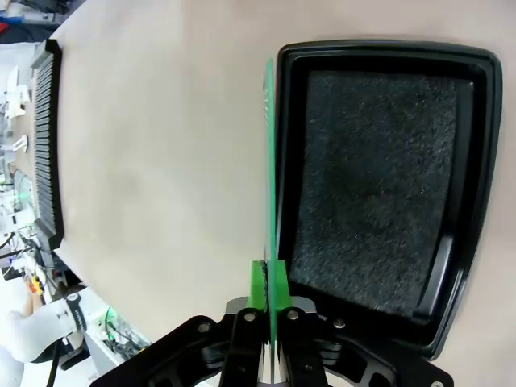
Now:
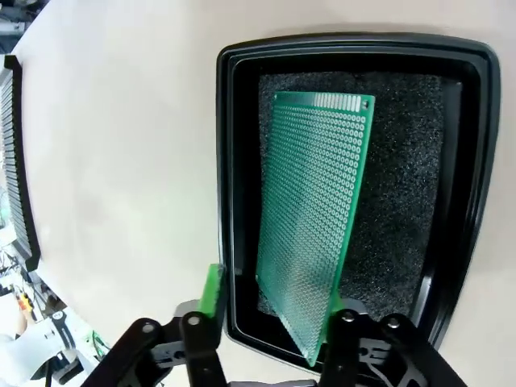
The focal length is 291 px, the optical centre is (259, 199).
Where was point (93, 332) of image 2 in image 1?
[106, 316]
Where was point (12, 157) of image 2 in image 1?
[45, 137]
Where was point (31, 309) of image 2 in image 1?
[41, 292]
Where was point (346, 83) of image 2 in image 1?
[380, 81]
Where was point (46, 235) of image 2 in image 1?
[73, 214]
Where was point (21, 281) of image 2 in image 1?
[34, 265]
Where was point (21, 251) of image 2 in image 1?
[44, 229]
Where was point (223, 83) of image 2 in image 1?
[280, 73]
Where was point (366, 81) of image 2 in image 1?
[397, 80]
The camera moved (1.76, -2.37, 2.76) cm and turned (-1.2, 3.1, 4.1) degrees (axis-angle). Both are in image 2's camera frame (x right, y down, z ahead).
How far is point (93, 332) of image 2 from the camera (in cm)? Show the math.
Match in image 1: (106, 316)
Lens distortion: too large to triangulate
Depth ~ 72.7 cm
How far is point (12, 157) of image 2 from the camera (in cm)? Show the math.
Match in image 1: (45, 137)
Lens distortion: too large to triangulate
Depth ~ 46.5 cm
